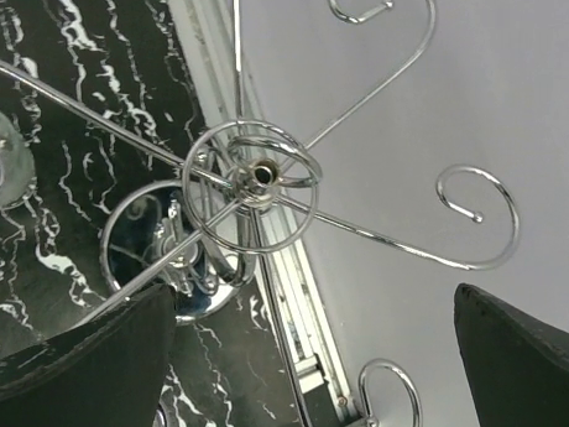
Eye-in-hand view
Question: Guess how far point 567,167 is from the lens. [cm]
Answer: 24.1 cm.

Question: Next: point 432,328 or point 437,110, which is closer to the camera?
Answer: Point 437,110.

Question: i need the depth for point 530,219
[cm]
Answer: 27.0 cm.

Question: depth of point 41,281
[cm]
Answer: 46.5 cm.

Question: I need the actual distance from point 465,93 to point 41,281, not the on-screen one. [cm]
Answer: 40.3 cm.

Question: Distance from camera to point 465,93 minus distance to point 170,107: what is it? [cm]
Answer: -23.8 cm.

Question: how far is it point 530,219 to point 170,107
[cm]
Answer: 38.5 cm.

